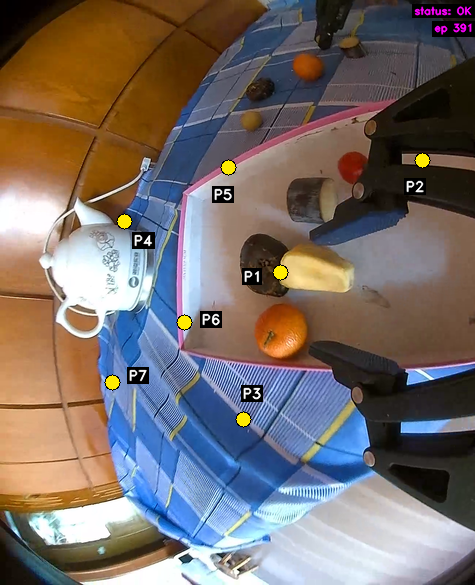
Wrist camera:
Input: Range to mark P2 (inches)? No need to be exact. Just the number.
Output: 4
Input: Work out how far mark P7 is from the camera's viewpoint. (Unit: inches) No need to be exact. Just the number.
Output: 19
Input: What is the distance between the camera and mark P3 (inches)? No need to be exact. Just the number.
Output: 8
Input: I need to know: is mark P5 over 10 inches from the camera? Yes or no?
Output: No
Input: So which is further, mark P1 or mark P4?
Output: mark P4
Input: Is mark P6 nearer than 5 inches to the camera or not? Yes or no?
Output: No
